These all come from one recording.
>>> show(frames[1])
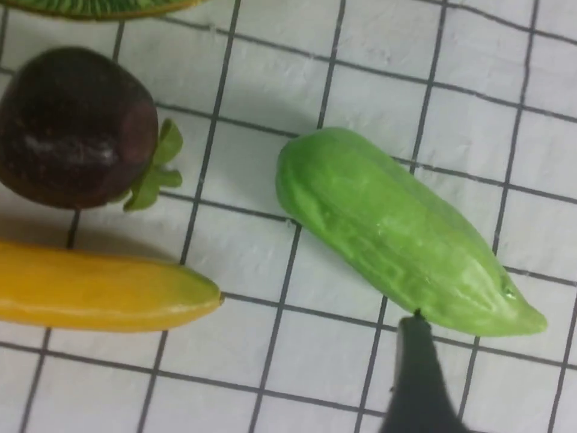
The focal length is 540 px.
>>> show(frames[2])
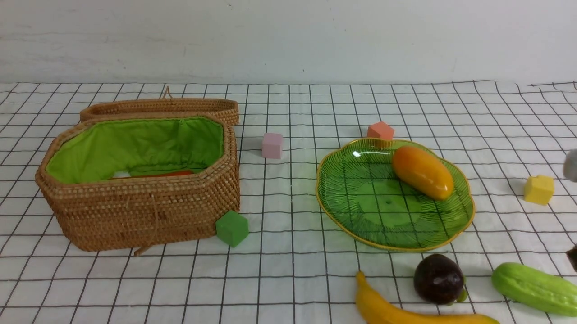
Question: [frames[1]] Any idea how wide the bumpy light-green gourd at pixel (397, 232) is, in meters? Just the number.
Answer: 0.046

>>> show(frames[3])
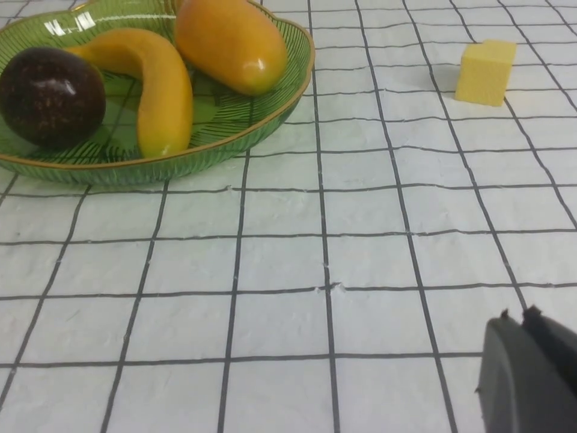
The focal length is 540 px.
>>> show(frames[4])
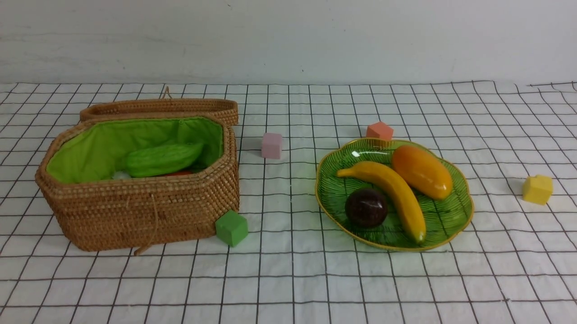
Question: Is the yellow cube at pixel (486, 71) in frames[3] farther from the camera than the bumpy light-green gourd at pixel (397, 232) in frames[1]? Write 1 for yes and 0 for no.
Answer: 1

